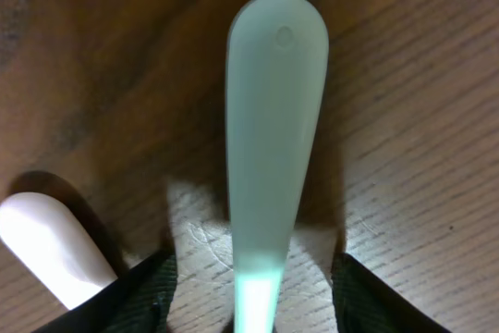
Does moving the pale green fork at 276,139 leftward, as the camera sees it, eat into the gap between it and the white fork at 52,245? Yes.
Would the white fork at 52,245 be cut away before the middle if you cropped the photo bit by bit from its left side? Yes.
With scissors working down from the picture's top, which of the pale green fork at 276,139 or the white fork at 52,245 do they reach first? The pale green fork.
